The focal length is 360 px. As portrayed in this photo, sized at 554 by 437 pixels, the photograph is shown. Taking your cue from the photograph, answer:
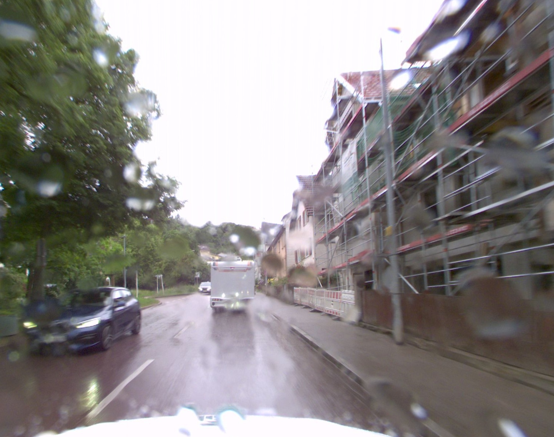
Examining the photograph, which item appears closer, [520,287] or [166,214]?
[520,287]

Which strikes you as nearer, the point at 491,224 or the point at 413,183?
the point at 491,224

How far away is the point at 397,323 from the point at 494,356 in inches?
99.7

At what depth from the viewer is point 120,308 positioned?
8.44 m

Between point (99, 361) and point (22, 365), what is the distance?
61.6 inches

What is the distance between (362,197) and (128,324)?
13.0 meters

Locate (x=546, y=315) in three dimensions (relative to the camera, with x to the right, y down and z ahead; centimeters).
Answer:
(313, 119, 486)

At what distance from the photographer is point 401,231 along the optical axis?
56.1ft

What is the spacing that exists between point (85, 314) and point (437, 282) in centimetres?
1439

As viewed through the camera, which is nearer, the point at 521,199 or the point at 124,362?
the point at 124,362

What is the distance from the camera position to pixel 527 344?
5106 millimetres

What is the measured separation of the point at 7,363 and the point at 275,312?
41.1 ft

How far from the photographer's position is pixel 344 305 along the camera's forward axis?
13115 mm

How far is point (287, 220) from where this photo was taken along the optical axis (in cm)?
4173

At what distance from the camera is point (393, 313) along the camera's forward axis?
8.23m

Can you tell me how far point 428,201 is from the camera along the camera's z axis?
1735 cm

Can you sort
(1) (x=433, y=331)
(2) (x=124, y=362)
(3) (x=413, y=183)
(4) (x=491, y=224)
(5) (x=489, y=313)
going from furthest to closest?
(3) (x=413, y=183) > (4) (x=491, y=224) > (1) (x=433, y=331) > (2) (x=124, y=362) > (5) (x=489, y=313)

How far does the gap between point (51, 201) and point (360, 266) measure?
1604 centimetres

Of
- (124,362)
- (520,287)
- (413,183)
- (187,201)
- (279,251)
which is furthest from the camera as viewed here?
(279,251)

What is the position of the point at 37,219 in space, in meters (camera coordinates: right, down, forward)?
(-9.42, -0.07, 12.80)

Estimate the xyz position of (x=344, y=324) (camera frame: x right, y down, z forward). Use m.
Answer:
(2.03, 3.30, 11.46)

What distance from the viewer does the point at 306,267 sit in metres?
27.7

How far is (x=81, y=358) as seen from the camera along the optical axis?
6.81 m
